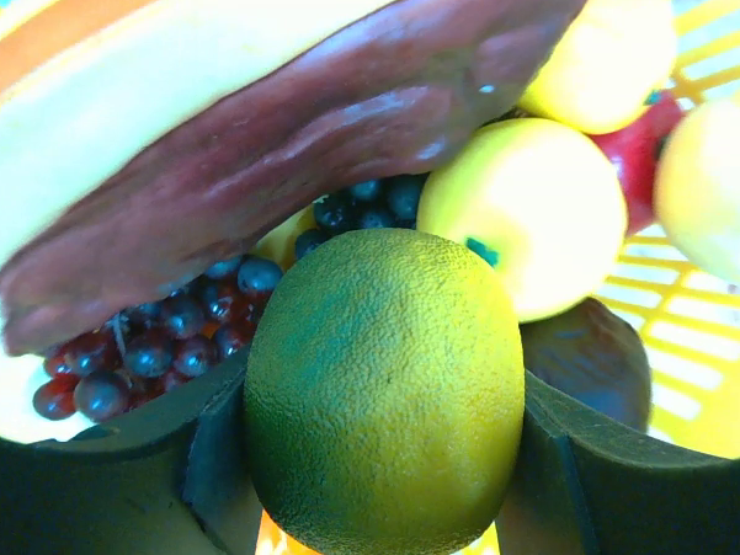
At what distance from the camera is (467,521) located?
94 millimetres

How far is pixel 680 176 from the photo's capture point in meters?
0.167

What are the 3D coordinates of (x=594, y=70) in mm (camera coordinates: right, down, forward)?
(78, -72, 165)

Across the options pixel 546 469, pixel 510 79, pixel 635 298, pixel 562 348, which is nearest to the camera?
pixel 546 469

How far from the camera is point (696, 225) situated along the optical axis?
0.166 m

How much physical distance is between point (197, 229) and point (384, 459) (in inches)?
3.65

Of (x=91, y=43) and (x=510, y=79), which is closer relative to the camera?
(x=91, y=43)

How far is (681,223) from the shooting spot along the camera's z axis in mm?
174

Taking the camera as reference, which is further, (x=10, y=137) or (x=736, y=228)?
(x=736, y=228)

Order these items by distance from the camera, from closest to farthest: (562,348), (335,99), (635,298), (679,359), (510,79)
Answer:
1. (335,99)
2. (510,79)
3. (562,348)
4. (679,359)
5. (635,298)

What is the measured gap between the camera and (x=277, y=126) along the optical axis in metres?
0.129

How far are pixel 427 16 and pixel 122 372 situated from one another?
174 millimetres

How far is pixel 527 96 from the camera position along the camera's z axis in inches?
6.93

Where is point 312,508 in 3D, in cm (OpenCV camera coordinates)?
(-1.1, 4.5, 9.3)

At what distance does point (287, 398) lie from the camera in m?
0.095

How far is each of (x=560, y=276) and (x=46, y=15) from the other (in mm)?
162

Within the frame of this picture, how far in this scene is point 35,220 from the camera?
0.126 meters

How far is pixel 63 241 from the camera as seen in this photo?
0.441 ft

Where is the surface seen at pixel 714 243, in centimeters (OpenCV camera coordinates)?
(11.9, -1.2, 16.2)

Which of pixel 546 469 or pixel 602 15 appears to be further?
pixel 602 15

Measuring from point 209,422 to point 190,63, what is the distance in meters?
0.079

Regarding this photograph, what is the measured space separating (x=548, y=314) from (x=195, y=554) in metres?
0.139

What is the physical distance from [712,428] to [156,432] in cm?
19.6
